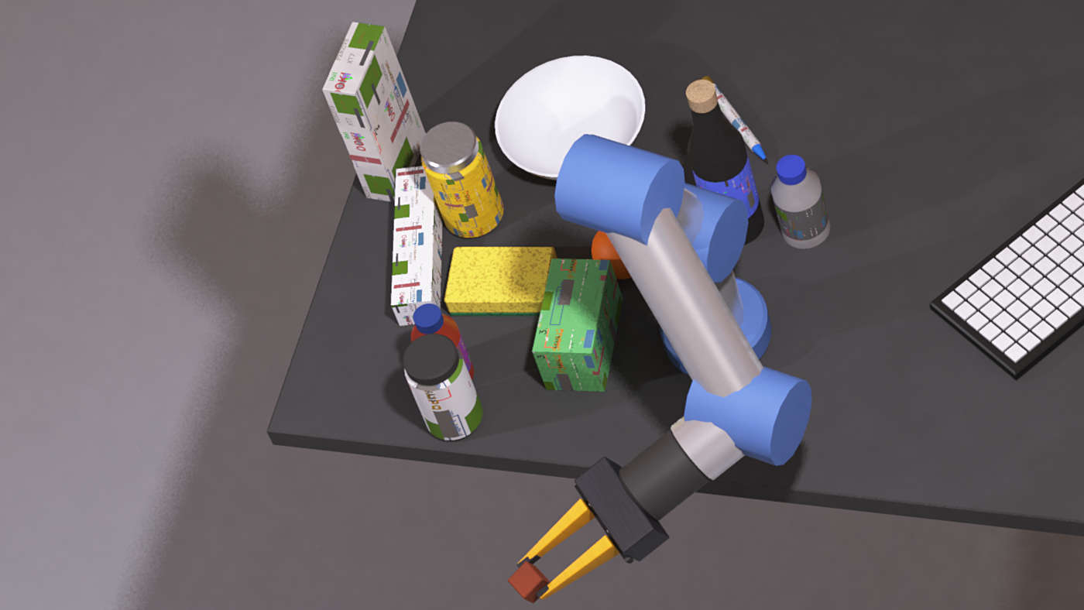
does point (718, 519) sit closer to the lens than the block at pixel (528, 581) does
no
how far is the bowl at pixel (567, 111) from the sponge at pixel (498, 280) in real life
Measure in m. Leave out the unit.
0.25
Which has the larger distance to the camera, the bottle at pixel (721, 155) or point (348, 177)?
point (348, 177)
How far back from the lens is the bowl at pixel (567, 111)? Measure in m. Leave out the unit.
3.91
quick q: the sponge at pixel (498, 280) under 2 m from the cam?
no
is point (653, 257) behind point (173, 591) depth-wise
no
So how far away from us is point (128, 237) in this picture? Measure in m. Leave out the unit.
5.19
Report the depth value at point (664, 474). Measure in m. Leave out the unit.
3.40
